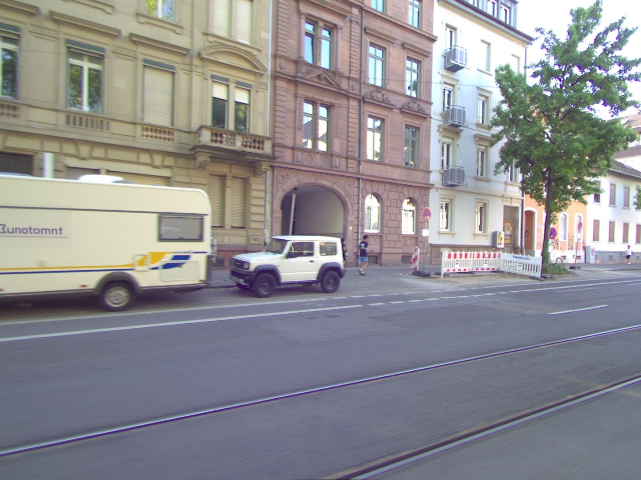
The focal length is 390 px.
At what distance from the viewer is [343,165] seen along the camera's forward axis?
1951 centimetres

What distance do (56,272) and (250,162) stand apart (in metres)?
9.64

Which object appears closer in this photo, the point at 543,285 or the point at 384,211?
the point at 543,285

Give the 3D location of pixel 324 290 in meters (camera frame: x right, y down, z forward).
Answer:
(0.12, 1.53, 12.37)

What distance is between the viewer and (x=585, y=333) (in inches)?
261

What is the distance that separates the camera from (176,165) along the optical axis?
15.5 metres

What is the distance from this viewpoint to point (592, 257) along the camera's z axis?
32948 mm

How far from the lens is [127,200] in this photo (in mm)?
8934

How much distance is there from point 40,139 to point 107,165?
2003 mm

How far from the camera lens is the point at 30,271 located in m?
8.22

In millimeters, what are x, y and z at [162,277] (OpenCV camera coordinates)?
(-3694, 854, 9422)

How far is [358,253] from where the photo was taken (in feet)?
55.3

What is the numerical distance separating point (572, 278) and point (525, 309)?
12.0 m

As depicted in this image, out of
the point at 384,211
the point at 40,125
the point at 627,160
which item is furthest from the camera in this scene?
the point at 627,160

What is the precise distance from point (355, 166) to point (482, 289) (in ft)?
30.2

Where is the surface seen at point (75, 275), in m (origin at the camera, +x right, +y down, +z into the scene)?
(-5.19, 0.72, 8.58)

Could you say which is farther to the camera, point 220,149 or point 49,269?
point 220,149

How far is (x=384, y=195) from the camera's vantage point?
20969mm

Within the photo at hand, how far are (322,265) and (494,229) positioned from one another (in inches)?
680

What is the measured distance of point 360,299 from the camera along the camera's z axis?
35.0 feet

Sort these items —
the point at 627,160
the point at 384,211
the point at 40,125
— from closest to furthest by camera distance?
the point at 40,125, the point at 384,211, the point at 627,160

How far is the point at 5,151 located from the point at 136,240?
7.74m

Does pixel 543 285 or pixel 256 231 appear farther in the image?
pixel 256 231
